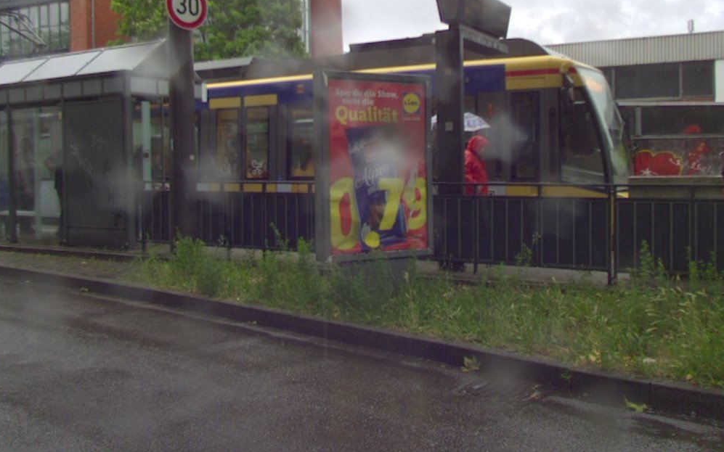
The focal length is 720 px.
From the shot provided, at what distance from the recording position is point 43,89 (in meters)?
11.1

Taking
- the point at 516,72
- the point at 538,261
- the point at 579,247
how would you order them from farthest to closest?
the point at 516,72 > the point at 579,247 > the point at 538,261

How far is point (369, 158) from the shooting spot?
7.32 meters

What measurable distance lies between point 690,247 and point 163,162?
24.5 ft

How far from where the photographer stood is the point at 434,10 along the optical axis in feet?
26.5

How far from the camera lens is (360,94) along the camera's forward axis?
7.19 m

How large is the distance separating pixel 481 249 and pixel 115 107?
5721 millimetres

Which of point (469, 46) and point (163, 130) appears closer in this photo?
point (469, 46)

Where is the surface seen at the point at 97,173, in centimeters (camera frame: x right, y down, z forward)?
(-396, -76, 1074)

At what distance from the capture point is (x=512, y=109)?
403 inches

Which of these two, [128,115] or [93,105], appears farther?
[93,105]

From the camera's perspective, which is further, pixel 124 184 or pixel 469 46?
pixel 124 184

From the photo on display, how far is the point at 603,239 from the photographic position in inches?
287

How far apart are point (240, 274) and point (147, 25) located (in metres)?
25.6

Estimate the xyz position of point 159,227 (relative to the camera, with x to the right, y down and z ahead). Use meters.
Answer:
(-2.84, 0.02, 10.12)

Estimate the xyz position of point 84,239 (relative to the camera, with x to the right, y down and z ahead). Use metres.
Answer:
(-4.21, 0.18, 10.92)

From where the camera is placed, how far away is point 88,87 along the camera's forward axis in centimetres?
1060

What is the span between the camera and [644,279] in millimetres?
7202

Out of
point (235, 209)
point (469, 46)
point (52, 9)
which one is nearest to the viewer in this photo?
point (469, 46)

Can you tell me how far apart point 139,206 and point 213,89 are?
337 cm

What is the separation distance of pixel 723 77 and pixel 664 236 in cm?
1662

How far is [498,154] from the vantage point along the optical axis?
1037cm

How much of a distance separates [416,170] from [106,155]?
5341 mm
